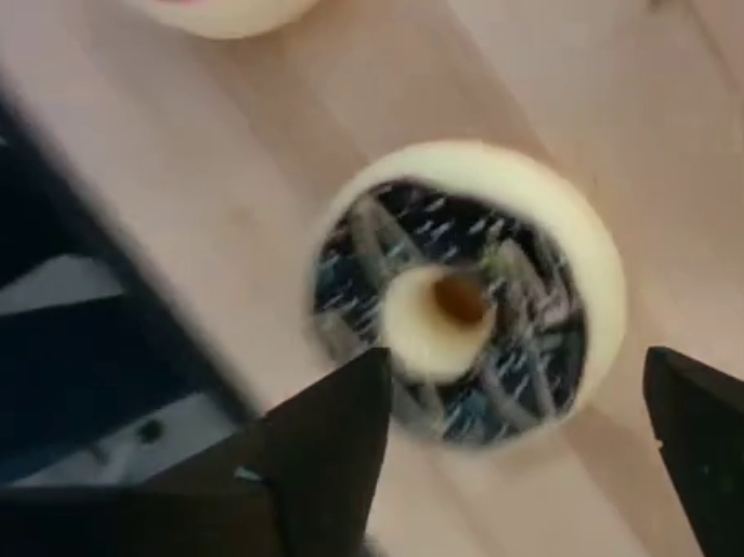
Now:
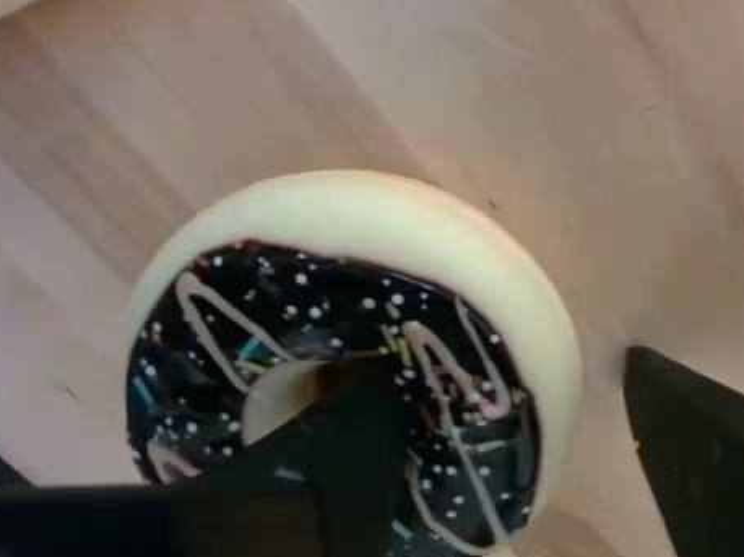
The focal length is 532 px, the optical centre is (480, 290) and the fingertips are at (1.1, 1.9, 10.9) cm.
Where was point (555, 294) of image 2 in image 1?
[611, 242]
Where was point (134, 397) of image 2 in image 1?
[322, 275]
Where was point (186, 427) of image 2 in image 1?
[351, 300]
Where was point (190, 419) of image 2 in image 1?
[356, 294]
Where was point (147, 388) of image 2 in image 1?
[332, 270]
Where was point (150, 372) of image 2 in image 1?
[336, 259]
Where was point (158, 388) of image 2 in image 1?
[339, 271]
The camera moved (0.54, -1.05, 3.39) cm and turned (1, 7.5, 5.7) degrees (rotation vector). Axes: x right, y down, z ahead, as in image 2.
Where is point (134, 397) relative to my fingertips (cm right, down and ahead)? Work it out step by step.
In image 1: (322, 275)
Lens distortion: small
Without the rotation = (322, 275) rotated by (-1, -7.5, -5.7) degrees = (243, 304)
Disparity in x = 243 - 134 = 109 px
Pixels from centre = 243 - 480 = -237 px
Depth = (focal length * move right - pixels from centre * move ahead) / disparity = (532 * 0.54 - (-237) * 3.39) / 109 = (287.28 - (-803.43)) / 109 = 1090.71 / 109 = 10.0 cm
Right of the camera = (x - centre x) * depth / focal length = (134 - 480) * 10.0 / 532 = -6.5 cm
Down from the camera = (y - centre y) * depth / focal length = (397 - 290) * 10.0 / 532 = 2.0 cm
From the fingertips = (right, down, depth) - fingertips = (-6.5, 2.0, 10.0) - (1.1, 1.9, 10.9) = (-7.6, 0.1, -0.9) cm
Is that point where the fingertips would close? no
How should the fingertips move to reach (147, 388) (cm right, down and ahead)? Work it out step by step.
In image 1: (332, 270)
Lens distortion: small
Without the rotation = (332, 270) rotated by (-1, -7.5, -5.7) degrees = (253, 298)
Disparity in x = 253 - 147 = 106 px
Pixels from centre = 253 - 480 = -227 px
Depth = (focal length * move right - pixels from centre * move ahead) / disparity = (532 * 0.54 - (-227) * 3.39) / 106 = (287.28 - (-769.53)) / 106 = 1056.81 / 106 = 10.0 cm
Right of the camera = (x - centre x) * depth / focal length = (147 - 480) * 10.0 / 532 = -6.3 cm
Down from the camera = (y - centre y) * depth / focal length = (388 - 290) * 10.0 / 532 = 1.8 cm
From the fingertips = (right, down, depth) - fingertips = (-6.3, 1.8, 10.0) - (1.1, 1.9, 10.9) = (-7.4, -0.1, -0.9) cm
Is that point where the fingertips would close? no
